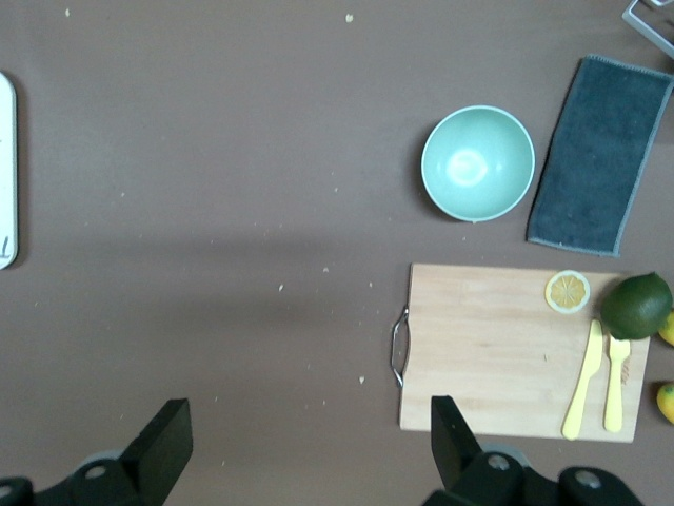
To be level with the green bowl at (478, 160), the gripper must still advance 37.0 cm.
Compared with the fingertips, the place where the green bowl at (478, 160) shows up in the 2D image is higher.
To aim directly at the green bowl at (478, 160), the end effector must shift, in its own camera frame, up.
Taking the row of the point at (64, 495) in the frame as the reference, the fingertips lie above it.
